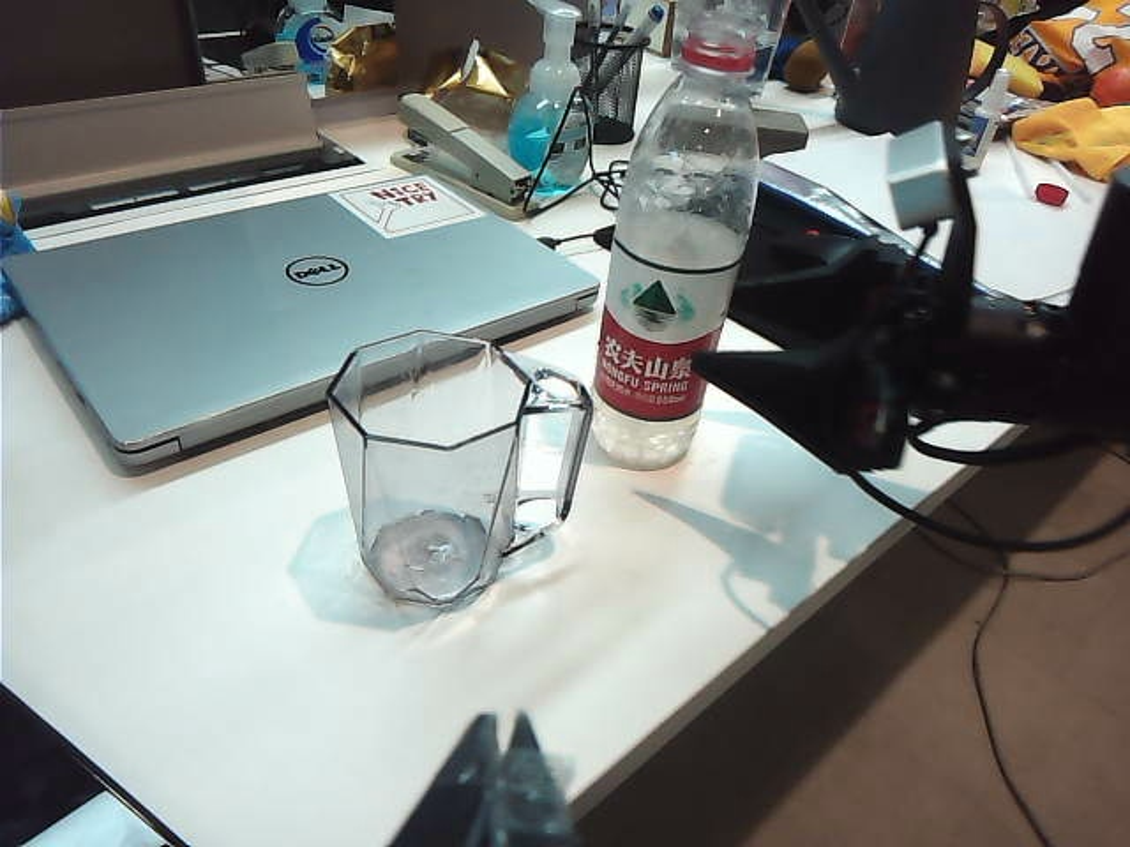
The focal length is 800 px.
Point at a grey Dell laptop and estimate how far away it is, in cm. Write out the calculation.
Position in the image: (202, 330)
Edge pixels: (60, 365), (568, 261)
Size in the image = sqrt((568 - 60)^2 + (365 - 261)^2) = 519 px
Real size ≈ 32.3 cm
Depth = focal length * real size / size in the image = 800 * 32.3 / 519 = 49.8 cm
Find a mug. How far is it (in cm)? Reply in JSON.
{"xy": [436, 494], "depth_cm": 31.0}
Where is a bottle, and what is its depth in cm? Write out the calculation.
Position in the image: (689, 194)
Edge pixels: (614, 227), (742, 253)
Size in the image = sqrt((742 - 614)^2 + (253 - 227)^2) = 131 px
Real size ≈ 6.2 cm
Depth = focal length * real size / size in the image = 800 * 6.2 / 131 = 37.9 cm
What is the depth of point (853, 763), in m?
1.115
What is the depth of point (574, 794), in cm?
30.1
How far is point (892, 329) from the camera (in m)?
0.356
